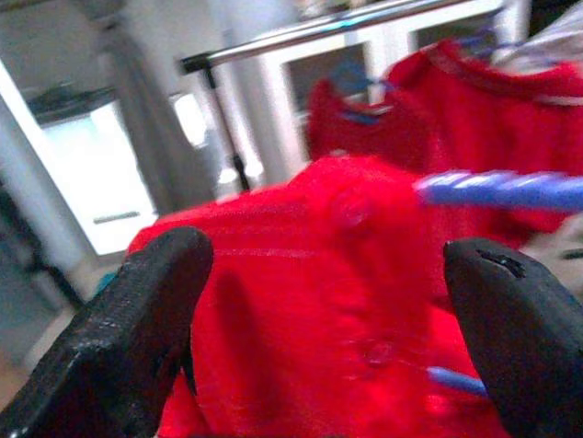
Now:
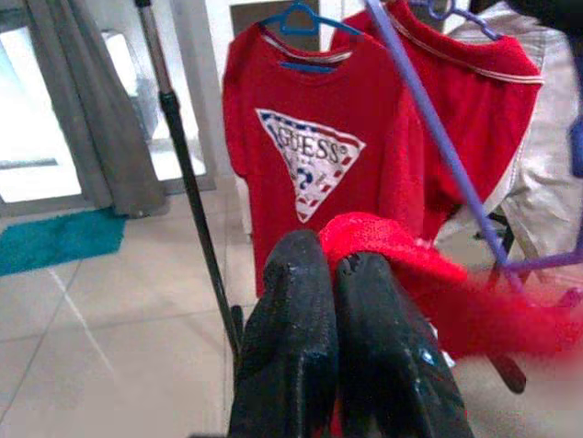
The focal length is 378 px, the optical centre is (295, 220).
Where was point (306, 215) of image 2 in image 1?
hidden
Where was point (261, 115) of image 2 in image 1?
hidden
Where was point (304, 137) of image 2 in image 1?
hidden
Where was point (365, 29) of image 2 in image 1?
[412, 72]
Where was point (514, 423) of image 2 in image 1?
out of view
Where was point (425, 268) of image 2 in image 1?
on the gripper
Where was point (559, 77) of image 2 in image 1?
out of view
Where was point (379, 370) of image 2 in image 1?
on the gripper
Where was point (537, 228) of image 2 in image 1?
out of view
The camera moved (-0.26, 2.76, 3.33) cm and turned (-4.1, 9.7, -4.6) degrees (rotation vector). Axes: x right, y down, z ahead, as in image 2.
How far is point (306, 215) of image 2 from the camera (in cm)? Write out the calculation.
In image 1: hidden, so can't triangulate
Depth ≈ 71.4 cm
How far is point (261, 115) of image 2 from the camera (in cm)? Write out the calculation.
In image 1: hidden, so can't triangulate
Depth ≈ 66.6 cm
